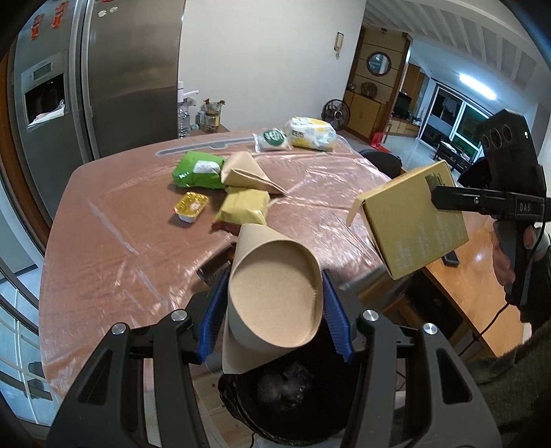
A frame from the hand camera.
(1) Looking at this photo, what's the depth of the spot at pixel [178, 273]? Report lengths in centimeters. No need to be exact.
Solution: about 20 cm
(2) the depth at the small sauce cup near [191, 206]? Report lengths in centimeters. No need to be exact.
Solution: about 26 cm
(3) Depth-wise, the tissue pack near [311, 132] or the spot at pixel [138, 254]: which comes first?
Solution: the spot at pixel [138, 254]
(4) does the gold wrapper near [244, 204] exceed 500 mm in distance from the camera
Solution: no
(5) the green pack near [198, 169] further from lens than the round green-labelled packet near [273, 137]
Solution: no
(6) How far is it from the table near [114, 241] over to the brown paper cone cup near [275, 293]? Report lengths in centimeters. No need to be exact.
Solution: about 24 cm
